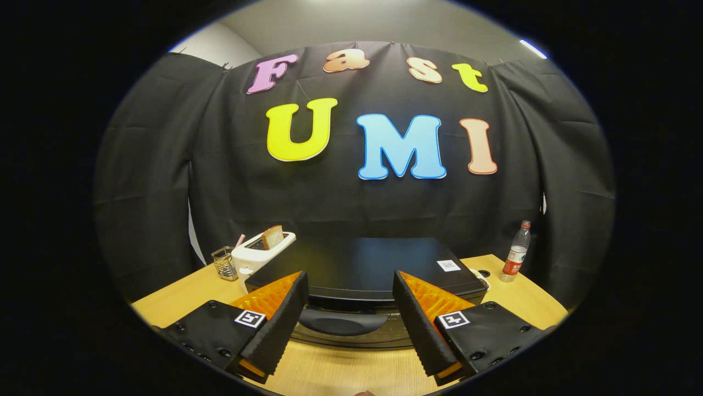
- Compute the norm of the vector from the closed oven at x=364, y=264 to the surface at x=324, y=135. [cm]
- I get 59.2 cm.
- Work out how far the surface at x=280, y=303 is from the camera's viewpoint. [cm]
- The camera is 8.5 cm from the surface at x=280, y=303.
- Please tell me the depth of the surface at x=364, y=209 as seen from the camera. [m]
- Roughly 0.667 m.
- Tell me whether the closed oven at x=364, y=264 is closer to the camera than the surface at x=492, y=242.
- yes
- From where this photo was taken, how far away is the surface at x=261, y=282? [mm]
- That's 202 mm.
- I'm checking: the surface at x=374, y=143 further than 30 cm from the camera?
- yes
